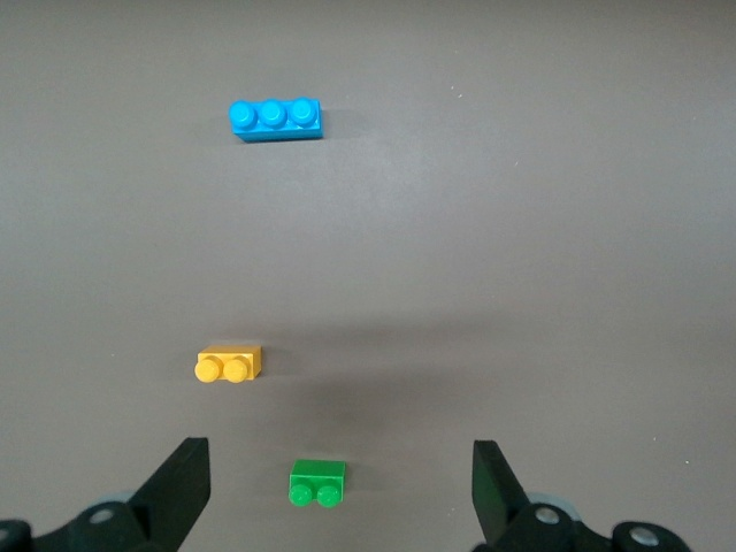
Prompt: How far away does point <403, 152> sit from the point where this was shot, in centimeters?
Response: 51.8 centimeters

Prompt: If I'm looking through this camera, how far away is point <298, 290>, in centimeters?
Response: 53.4 centimeters

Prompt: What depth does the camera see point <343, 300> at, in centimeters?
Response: 53.5 centimeters

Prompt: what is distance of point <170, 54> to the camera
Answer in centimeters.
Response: 50.4 centimeters

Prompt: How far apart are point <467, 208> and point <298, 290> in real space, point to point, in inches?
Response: 8.8 inches

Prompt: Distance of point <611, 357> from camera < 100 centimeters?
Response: yep

